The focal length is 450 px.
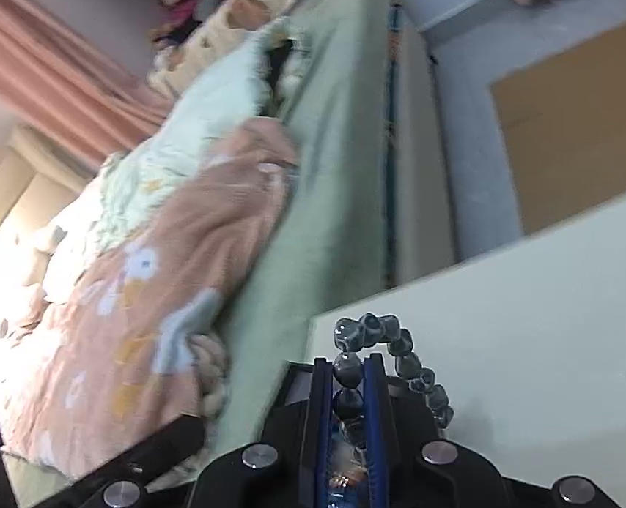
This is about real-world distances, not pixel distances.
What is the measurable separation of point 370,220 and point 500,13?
135.9 centimetres

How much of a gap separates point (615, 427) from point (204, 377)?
15.55 inches

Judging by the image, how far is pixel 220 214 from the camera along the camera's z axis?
630 mm

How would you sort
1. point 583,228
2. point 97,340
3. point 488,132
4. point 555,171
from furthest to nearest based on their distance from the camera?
point 488,132
point 555,171
point 97,340
point 583,228

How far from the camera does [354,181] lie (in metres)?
0.621

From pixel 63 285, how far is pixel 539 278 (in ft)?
4.578

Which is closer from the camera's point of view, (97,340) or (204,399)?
(204,399)

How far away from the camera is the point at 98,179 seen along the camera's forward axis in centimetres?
147.7

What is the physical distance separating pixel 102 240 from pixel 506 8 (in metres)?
1.618

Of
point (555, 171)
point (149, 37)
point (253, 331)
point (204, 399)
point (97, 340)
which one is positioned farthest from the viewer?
point (149, 37)

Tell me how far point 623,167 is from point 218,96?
86.4 centimetres

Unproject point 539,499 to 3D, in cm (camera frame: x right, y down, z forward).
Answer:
(4.2, 4.7, 6.9)

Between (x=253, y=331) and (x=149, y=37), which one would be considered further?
(x=149, y=37)

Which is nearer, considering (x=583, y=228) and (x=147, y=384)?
(x=583, y=228)

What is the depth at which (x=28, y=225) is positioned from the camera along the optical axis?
83.40 inches

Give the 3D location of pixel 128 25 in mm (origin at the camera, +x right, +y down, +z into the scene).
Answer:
(-1027, -1241, 2092)

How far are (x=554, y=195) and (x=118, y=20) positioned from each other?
90.16 inches

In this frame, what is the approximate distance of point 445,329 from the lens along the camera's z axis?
318 mm

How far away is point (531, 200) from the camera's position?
899 millimetres

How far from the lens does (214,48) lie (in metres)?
1.779

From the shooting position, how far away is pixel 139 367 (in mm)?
474

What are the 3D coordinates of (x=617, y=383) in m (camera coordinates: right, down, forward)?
(0.170, 0.074, 0.204)

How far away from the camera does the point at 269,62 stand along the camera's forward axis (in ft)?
3.071
